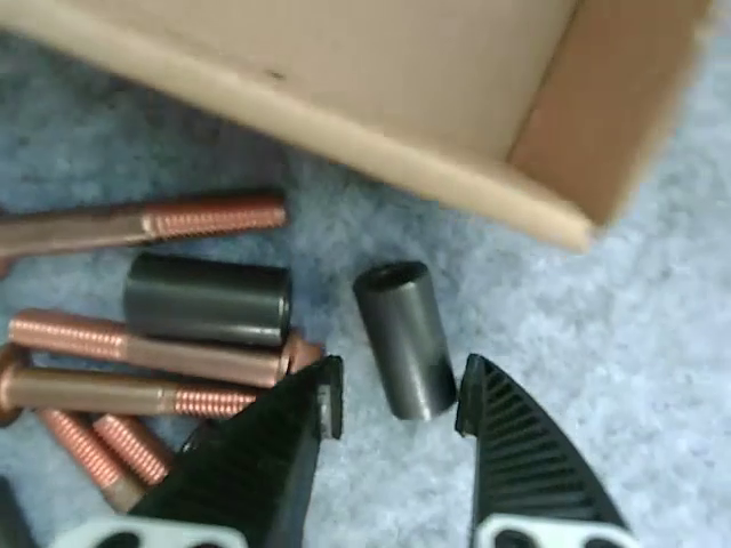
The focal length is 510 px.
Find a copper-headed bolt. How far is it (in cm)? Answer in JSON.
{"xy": [43, 330], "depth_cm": 12.1}
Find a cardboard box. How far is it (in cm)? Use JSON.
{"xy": [519, 113], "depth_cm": 11.4}
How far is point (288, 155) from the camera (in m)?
0.117
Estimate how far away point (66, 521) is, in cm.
14.8
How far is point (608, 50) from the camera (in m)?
0.087
